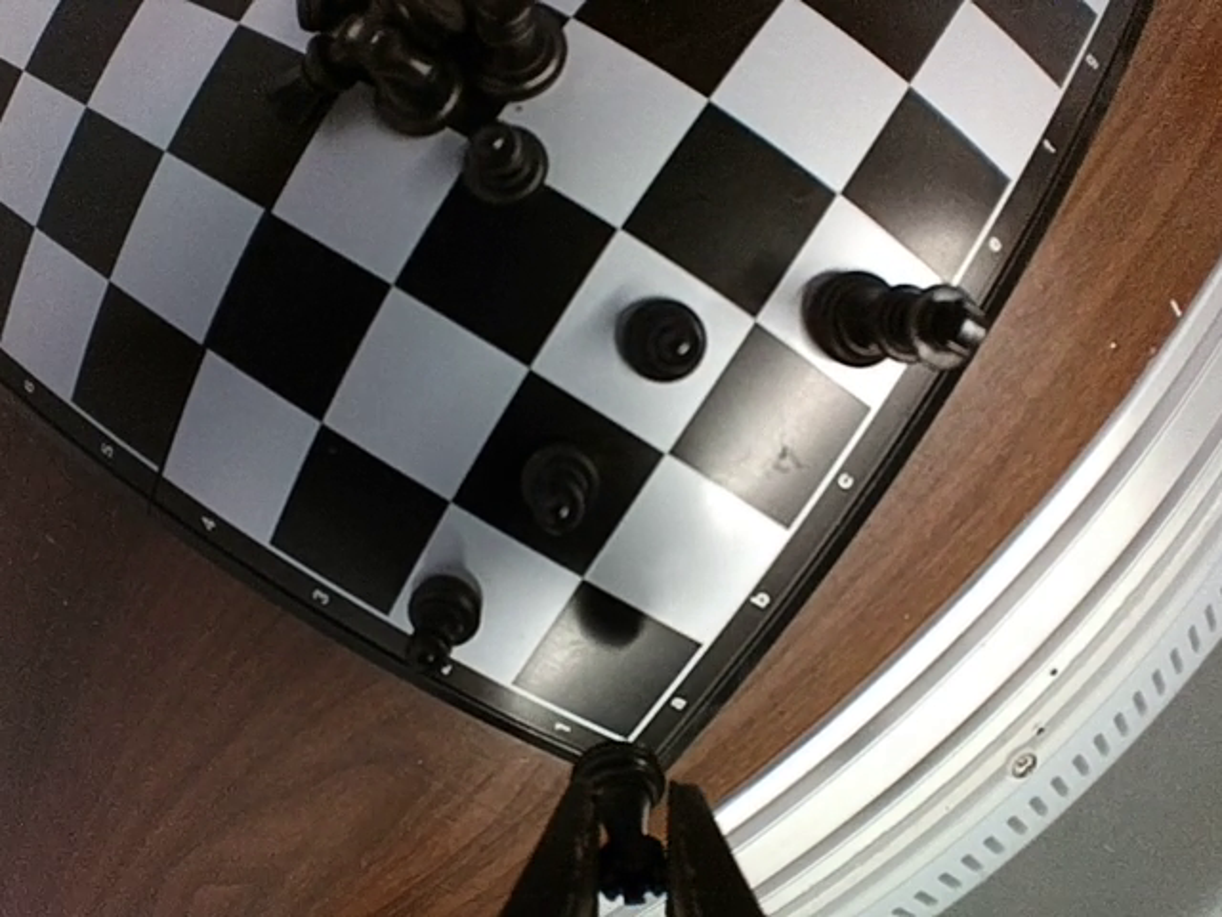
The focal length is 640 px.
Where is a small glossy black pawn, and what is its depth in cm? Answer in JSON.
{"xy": [443, 610], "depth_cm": 12.4}
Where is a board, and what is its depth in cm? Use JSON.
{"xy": [316, 348], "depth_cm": 11.6}
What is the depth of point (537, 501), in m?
0.12
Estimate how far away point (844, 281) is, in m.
0.12
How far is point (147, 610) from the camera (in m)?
0.15
